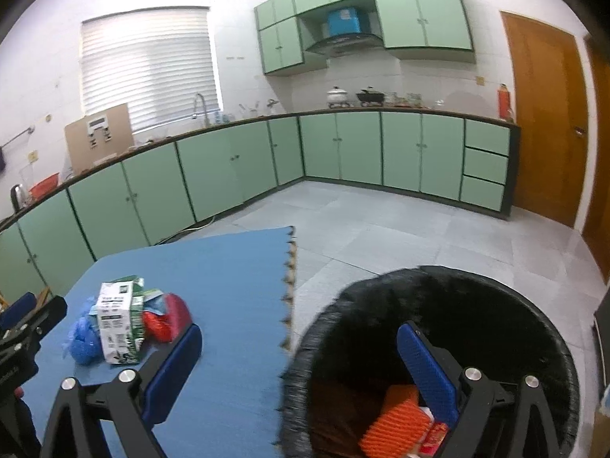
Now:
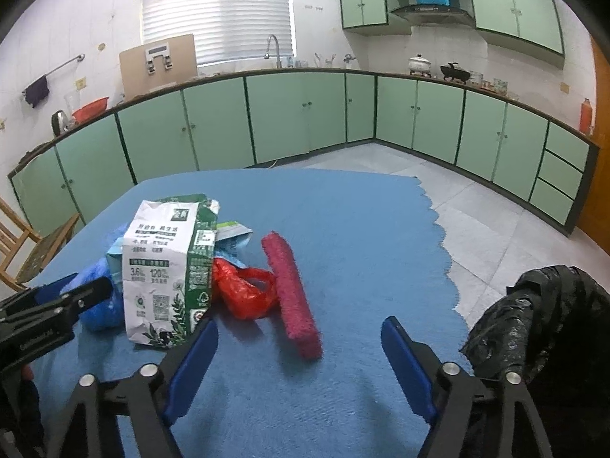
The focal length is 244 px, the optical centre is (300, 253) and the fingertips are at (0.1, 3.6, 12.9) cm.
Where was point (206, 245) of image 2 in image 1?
[138, 304]
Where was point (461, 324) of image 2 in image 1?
[283, 330]
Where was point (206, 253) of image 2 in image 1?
[139, 308]
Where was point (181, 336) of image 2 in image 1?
[133, 354]
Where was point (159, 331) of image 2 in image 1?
[122, 354]
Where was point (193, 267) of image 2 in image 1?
[133, 316]
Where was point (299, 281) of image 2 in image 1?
[188, 317]
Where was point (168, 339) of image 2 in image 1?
[127, 357]
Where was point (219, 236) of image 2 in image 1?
[145, 299]
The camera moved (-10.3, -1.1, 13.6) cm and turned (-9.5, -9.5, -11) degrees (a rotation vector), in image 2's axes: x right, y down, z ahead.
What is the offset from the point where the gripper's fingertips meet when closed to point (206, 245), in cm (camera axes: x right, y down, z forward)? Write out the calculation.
In image 1: (138, 304)
Lens distortion: too large to triangulate
Depth ≈ 15.9 cm
Right of the camera ≈ -6.4 cm
Down from the camera ≈ -0.6 cm
From the fingertips = (right, down, depth) − fingertips = (-6.4, -0.6, 15.9) − (0.1, 3.6, 12.9) = (-6.5, -4.2, 3.0) cm
Would closing now pinch that exact spot? no
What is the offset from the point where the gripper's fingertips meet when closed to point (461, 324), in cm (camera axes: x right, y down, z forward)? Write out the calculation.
In image 1: (283, 330)
Lens distortion: too large to triangulate
Depth ≈ 14.7 cm
Right of the camera ≈ 12.0 cm
Down from the camera ≈ 5.3 cm
From the fingertips = (right, down, depth) − fingertips = (12.0, 5.3, 14.7) − (0.1, 3.6, 12.9) = (11.9, 1.7, 1.8) cm
Would closing now pinch that exact spot? no
